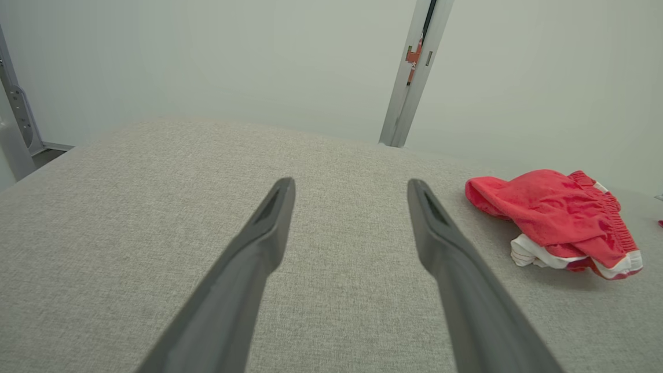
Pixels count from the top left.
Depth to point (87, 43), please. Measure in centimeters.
Point (87, 43) sits about 64.9 cm away.

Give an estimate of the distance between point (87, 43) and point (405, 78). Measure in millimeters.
Somewhere around 770 mm.

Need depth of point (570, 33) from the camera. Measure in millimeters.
That's 624 mm.

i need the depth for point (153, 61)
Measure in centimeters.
Around 67.1 cm.

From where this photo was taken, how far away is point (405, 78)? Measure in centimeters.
Maybe 69.2 cm.

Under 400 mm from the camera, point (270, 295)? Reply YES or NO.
YES

